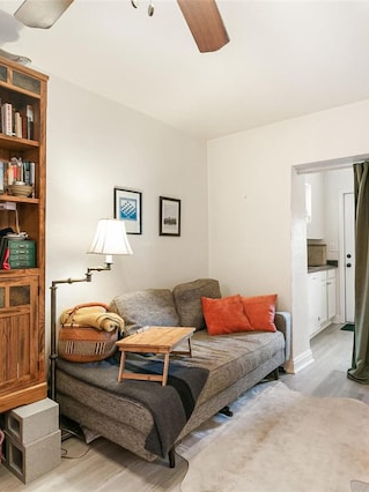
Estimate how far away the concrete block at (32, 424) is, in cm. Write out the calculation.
Opposite edges: (5, 429), (59, 411)
Real span ~ 32.5 cm
Apparent span = sqrt((59 - 5)**2 + (429 - 411)**2) = 57 px
Focal length ~ 340 px
Distance = focal length * real span / apparent span = 340 * 32.5 / 57 = 193.9 cm
